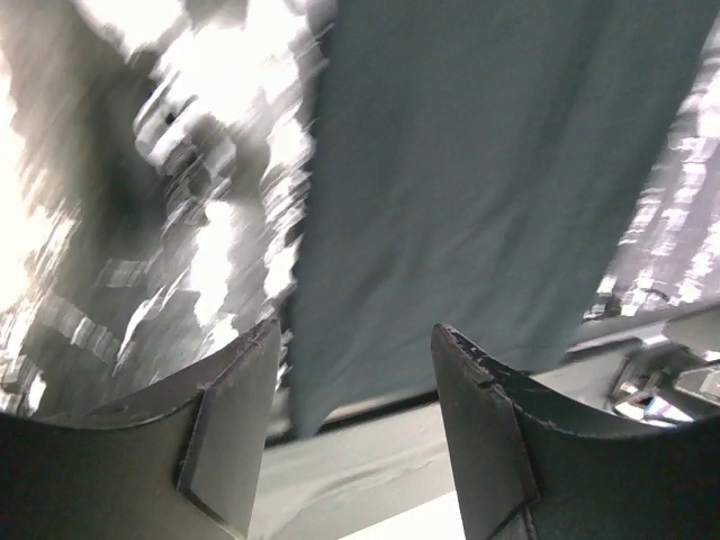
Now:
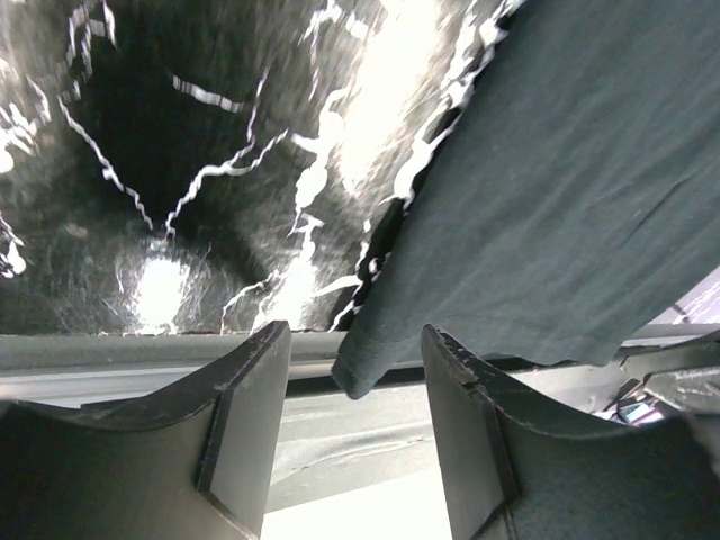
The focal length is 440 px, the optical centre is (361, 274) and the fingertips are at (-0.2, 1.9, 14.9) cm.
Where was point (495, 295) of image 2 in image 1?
[405, 333]
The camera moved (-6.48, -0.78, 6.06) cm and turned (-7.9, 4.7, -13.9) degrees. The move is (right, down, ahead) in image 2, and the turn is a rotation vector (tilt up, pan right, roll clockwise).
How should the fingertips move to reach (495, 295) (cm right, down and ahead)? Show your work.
In image 1: (405, 333)
Lens distortion: small
Without the rotation = (405, 333) rotated by (7.9, -4.7, 13.9) degrees = (361, 277)
Parallax in x = 361 − 495 = -134 px
Pixels from centre = 361 − 361 = 0 px
Depth = (focal length × move right − pixels from centre × move ahead) / parallax = (440 × (-6.48) − 0 × 6.06) / (-134) = (-2851.2 − 0) / (-134) = -2851.2 / (-134) = 21.3 cm
Right of the camera = (x − centre x) × depth / focal length = (495 − 361) × 21.3 / 440 = 6.5 cm
Down from the camera = (y − centre y) × depth / focal length = (295 − 274) × 21.3 / 440 = 1.0 cm
Offset = (right, down, depth) − fingertips = (6.5, 1.0, 21.3) − (-0.2, 1.9, 14.9) = (6.7, -0.9, 6.4) cm
Between the fingers? no
